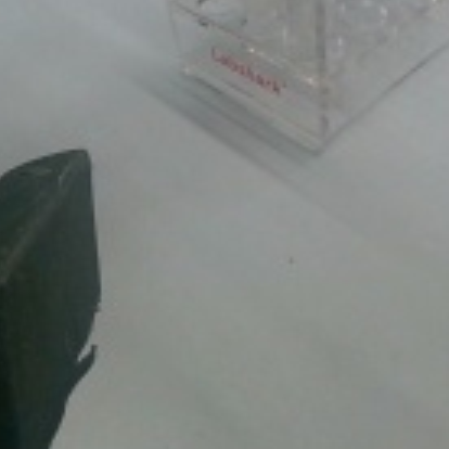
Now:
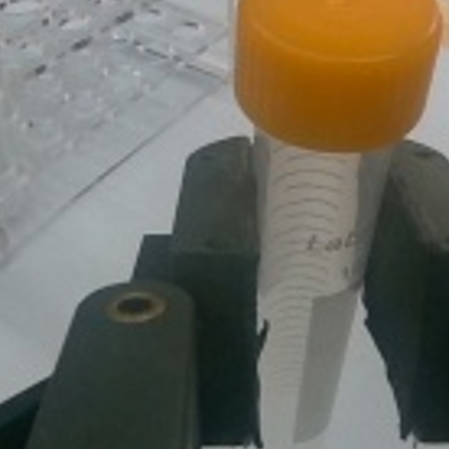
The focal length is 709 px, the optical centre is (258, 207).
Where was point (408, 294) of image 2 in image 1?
on the gripper
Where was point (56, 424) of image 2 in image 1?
on the gripper
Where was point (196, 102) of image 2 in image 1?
out of view
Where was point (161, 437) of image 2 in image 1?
on the gripper
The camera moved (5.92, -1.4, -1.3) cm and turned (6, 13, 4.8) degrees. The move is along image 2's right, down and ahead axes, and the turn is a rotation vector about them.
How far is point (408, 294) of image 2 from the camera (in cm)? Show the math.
In image 1: it moves with the camera, so can't triangulate
Depth ≈ 8.1 cm
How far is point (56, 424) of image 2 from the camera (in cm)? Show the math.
In image 1: it moves with the camera, so can't triangulate
Depth ≈ 5.7 cm
